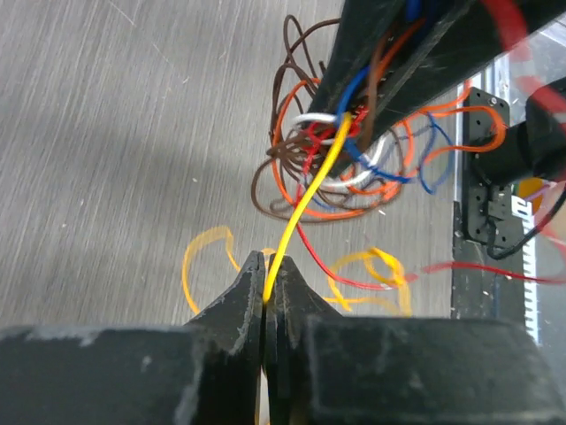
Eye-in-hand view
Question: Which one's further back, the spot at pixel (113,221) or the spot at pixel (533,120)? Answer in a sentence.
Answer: Out of the spot at pixel (113,221) and the spot at pixel (533,120), the one further from the camera is the spot at pixel (533,120).

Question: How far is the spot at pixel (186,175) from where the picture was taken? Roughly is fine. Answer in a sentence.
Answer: From the lens, the spot at pixel (186,175) is about 13 in away.

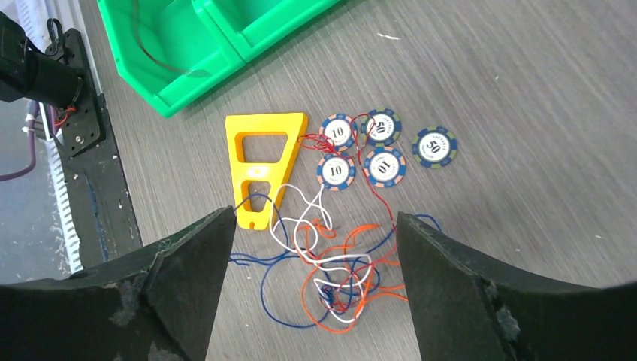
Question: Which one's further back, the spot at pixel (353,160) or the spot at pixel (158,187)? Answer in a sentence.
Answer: Out of the spot at pixel (353,160) and the spot at pixel (158,187), the one further from the camera is the spot at pixel (158,187).

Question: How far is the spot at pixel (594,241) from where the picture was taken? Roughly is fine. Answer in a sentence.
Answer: From the lens, the spot at pixel (594,241) is about 10 in away.

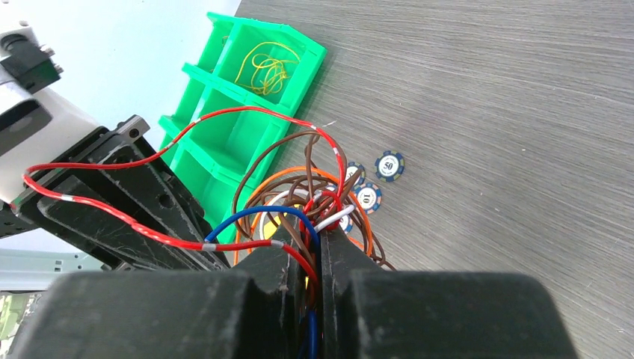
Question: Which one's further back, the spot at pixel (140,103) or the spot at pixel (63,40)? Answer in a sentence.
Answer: Out of the spot at pixel (140,103) and the spot at pixel (63,40), the one further from the camera is the spot at pixel (140,103).

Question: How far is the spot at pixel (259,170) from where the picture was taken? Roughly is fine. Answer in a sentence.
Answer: From the lens, the spot at pixel (259,170) is about 20 in away.

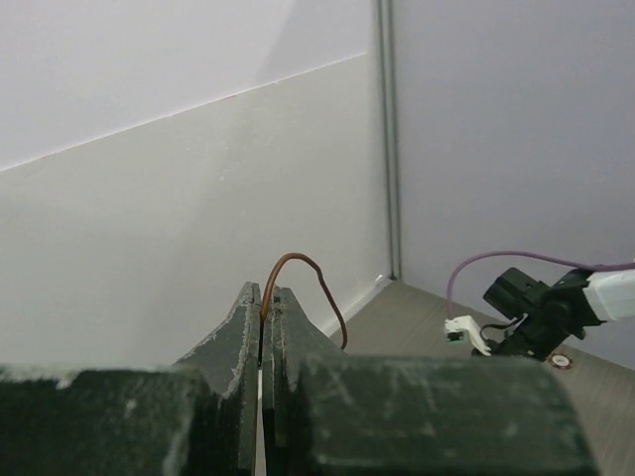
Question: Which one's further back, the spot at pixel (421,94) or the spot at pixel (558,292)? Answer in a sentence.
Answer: Out of the spot at pixel (421,94) and the spot at pixel (558,292), the one further from the camera is the spot at pixel (421,94).

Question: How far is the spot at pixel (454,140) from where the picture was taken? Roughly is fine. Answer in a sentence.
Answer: From the lens, the spot at pixel (454,140) is about 37 in away.

